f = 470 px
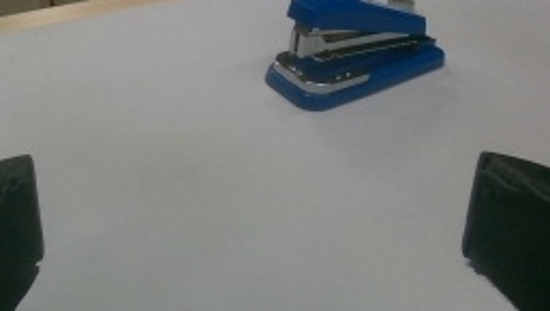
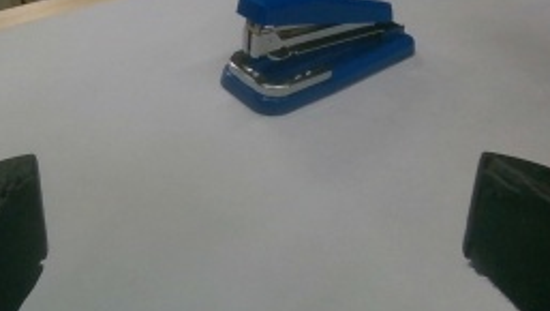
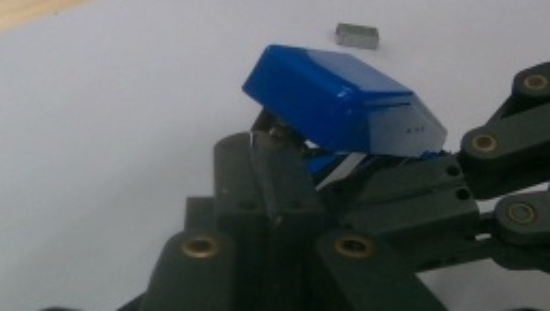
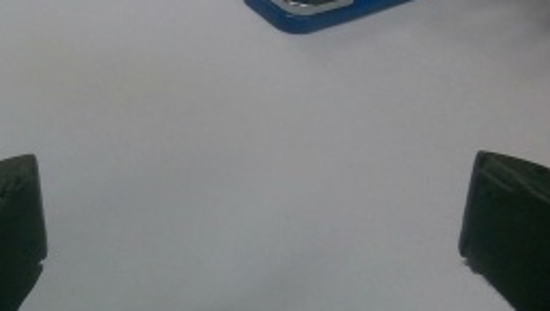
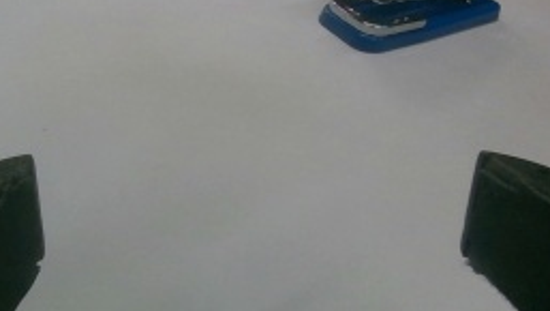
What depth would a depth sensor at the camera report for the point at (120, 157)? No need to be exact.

Somewhere near 206 mm.

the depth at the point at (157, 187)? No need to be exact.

Maybe 197 mm.

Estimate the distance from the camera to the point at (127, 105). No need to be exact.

Looks like 234 mm.

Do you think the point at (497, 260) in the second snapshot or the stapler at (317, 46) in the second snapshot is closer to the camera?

It's the point at (497, 260) in the second snapshot.

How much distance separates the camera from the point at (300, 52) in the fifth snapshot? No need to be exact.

298 mm or so.

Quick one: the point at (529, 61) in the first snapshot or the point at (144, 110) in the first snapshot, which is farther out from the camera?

I think the point at (529, 61) in the first snapshot.

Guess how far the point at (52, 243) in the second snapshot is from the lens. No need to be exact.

191 mm or so.

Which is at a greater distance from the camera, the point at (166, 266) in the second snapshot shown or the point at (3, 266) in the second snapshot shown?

The point at (166, 266) in the second snapshot shown, it's more distant.

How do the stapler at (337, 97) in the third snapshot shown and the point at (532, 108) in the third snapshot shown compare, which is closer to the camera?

Going with the stapler at (337, 97) in the third snapshot shown.

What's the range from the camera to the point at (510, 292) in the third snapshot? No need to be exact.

About 183 mm from the camera.

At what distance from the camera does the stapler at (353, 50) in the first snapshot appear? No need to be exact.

The camera is 317 mm from the stapler at (353, 50) in the first snapshot.

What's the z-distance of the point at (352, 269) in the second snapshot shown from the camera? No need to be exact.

I'd estimate 195 mm.

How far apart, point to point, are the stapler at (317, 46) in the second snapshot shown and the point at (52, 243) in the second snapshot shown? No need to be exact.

I get 188 mm.

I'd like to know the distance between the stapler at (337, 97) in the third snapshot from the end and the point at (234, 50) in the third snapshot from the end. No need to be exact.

179 mm

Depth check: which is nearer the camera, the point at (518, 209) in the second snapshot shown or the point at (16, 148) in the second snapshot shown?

the point at (518, 209) in the second snapshot shown

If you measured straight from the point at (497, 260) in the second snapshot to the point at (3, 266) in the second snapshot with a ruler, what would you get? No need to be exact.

Estimated: 86 mm.

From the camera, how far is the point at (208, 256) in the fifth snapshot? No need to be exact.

Approximately 176 mm.

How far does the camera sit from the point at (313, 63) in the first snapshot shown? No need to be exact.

Around 307 mm.

